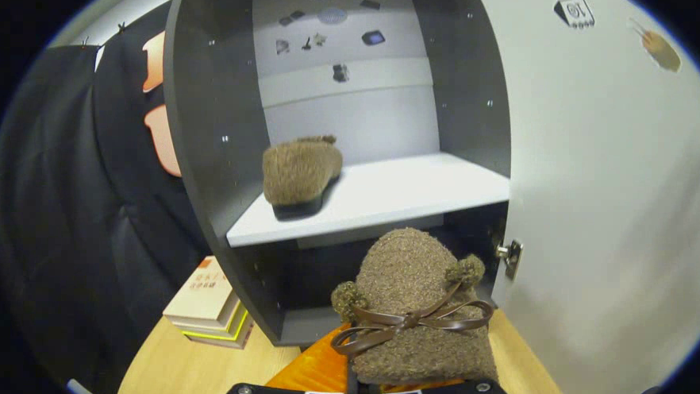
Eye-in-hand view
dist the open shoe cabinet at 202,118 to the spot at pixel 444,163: 35.3 cm
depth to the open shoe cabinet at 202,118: 24.6 cm
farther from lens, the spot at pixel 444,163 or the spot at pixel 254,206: the spot at pixel 444,163
